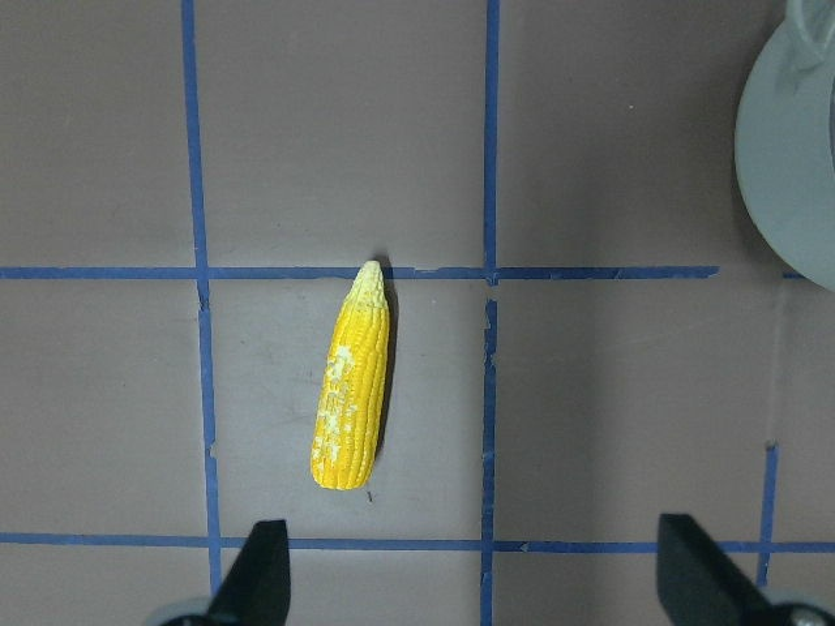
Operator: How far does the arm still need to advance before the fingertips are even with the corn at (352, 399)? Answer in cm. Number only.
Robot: 30.4
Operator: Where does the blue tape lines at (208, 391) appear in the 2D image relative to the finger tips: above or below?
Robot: above
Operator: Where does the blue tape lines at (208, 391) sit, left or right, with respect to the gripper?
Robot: left
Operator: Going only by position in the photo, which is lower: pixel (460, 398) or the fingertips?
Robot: the fingertips
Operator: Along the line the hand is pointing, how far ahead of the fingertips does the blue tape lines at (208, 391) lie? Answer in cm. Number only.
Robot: 35.2
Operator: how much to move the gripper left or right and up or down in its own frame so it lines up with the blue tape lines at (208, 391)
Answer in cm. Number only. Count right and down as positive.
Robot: -19.7, 4.8
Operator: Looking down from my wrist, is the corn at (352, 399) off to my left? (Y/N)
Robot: Y
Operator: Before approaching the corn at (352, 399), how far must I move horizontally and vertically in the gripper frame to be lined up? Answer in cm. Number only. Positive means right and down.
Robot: -6.7, 4.2
